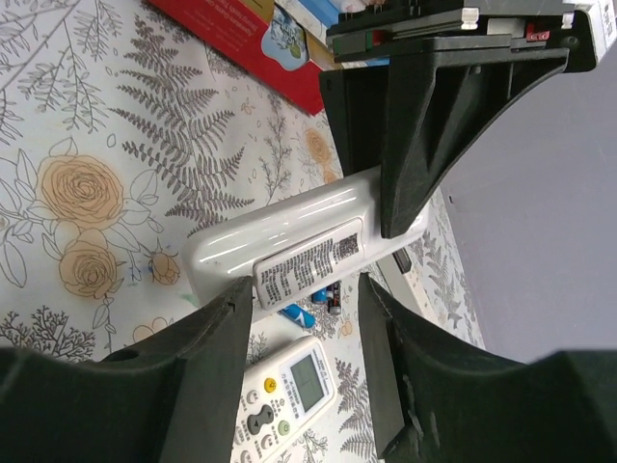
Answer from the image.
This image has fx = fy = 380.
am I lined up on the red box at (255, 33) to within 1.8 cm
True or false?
False.
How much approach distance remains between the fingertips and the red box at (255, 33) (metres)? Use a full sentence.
Measured along the approach axis, the fingertips are short of the red box at (255, 33) by 0.225 m.
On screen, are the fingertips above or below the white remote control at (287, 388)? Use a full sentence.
The fingertips appear above the white remote control at (287, 388) in the 2D image.
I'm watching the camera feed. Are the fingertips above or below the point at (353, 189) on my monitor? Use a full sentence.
The fingertips appear below the point at (353, 189) in the frame.
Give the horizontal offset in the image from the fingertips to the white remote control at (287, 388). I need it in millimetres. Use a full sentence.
The left-right offset of the white remote control at (287, 388) with respect to the end effector is 11 mm to the left.
